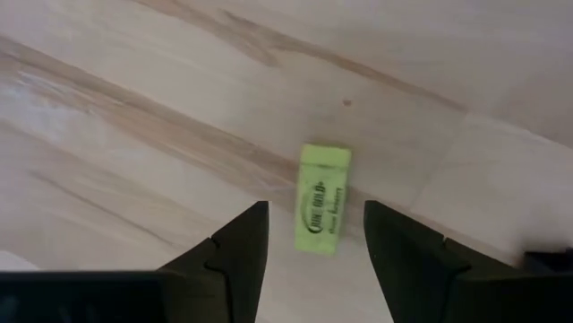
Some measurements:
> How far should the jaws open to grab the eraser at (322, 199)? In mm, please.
~21 mm
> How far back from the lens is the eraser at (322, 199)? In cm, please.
~12.4 cm
